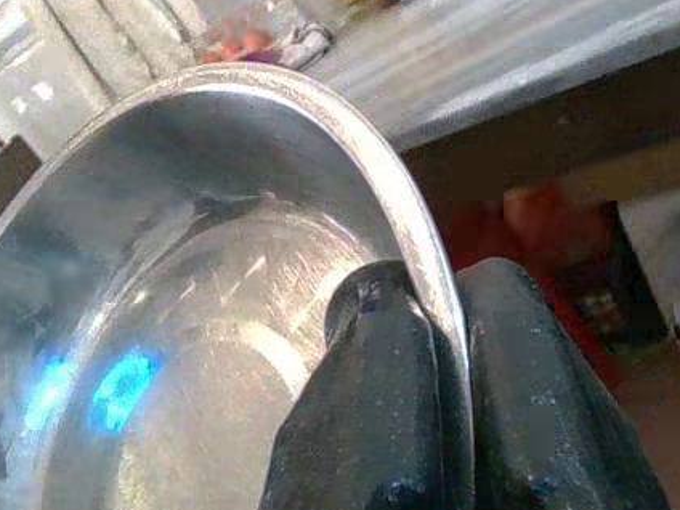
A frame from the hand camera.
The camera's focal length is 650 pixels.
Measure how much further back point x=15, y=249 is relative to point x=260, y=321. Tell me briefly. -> Roughly 0.023 m farther from the camera.
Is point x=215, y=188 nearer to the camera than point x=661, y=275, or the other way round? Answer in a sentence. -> Point x=215, y=188 is nearer.
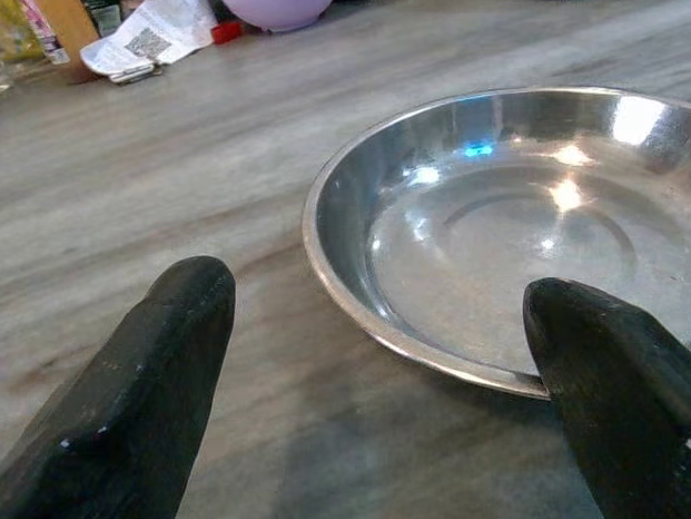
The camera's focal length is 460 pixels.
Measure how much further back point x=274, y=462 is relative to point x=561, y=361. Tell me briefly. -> Roughly 0.034 m farther from the camera.
